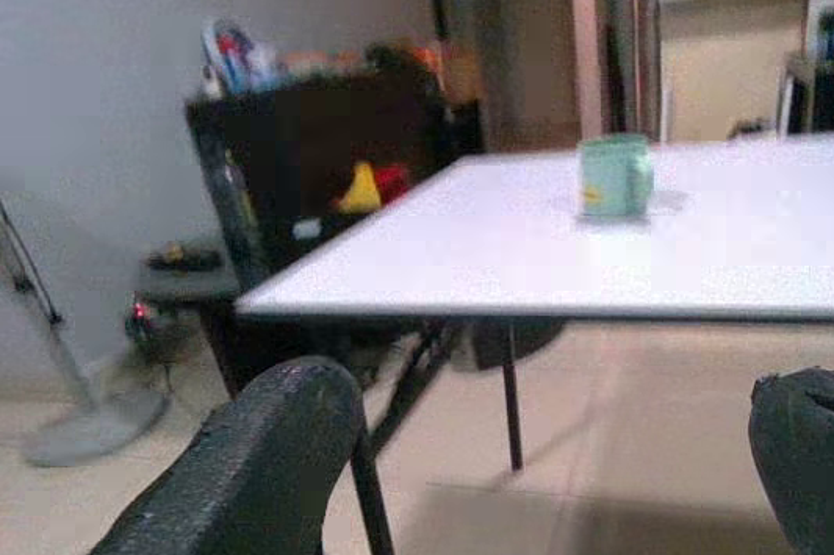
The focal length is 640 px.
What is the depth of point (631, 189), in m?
0.675
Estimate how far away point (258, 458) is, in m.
0.070
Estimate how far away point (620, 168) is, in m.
0.666
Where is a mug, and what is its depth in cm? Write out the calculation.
Location: (617, 169)
Edges: (614, 135), (619, 217)
Apparent size = √((619 - 614)² + (217 - 135)²) = 82 px
Physical size ≈ 9.1 cm
Distance from the camera = focal length × physical size / apparent size = 640 × 9.1 / 82 = 71.0 cm
